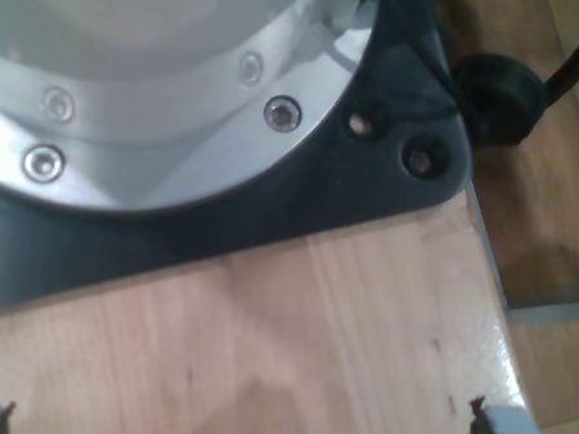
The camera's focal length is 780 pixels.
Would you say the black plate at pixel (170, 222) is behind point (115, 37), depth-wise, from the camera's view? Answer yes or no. Yes
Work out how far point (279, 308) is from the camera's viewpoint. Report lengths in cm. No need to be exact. 19 cm
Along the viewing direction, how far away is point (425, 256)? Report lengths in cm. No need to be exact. 20 cm
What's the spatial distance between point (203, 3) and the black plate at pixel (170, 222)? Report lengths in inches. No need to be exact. 3 in
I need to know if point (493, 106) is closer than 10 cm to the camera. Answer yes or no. No
